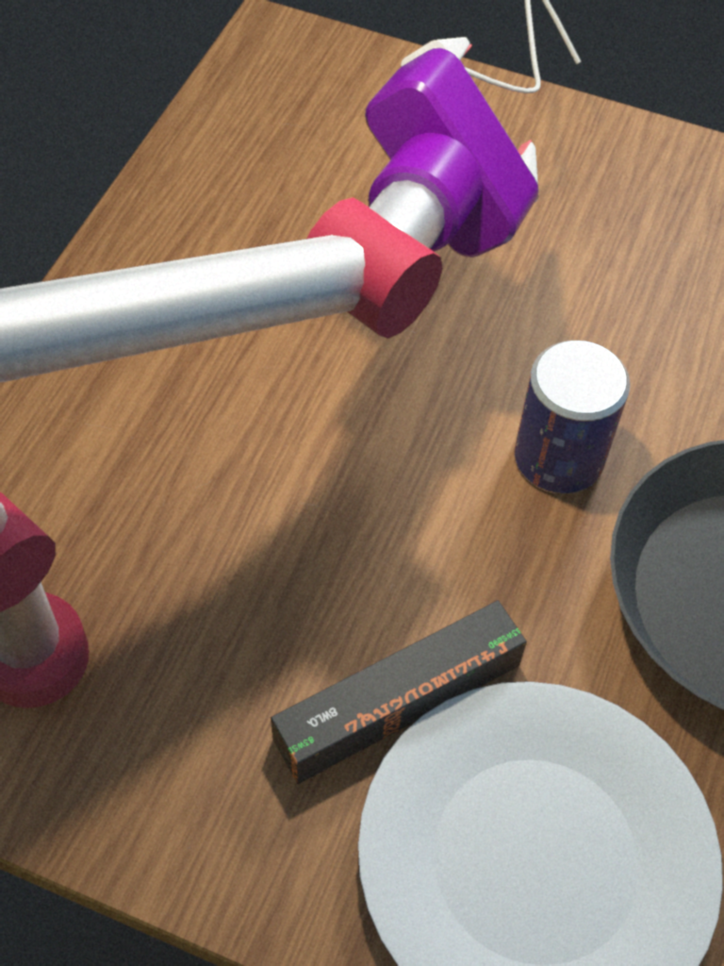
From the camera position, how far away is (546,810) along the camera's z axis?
897 millimetres

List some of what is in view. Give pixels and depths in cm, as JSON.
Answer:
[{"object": "can", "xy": [570, 416], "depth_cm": 95.0}, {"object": "plate", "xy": [538, 838], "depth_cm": 88.6}]

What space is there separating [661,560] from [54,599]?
459mm

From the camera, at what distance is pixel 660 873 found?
0.871 m

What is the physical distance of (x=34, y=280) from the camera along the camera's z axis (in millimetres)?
2139

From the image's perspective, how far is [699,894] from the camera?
85.4 centimetres

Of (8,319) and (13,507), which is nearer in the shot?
(8,319)

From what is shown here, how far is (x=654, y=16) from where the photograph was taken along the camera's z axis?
2538mm

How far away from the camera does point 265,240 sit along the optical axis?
3.868 feet

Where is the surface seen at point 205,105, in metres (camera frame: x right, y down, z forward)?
(-0.153, -0.370, 1.272)

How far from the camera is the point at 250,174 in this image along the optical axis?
122.3 centimetres

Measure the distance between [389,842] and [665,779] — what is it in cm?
19.6

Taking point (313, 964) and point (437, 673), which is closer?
point (313, 964)

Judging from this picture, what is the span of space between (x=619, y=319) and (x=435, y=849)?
50.1cm

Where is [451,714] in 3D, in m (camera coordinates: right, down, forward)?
(0.063, 0.163, 0.916)

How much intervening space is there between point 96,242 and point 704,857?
2.388ft

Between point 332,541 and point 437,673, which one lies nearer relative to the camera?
point 437,673

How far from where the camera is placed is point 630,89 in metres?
2.424
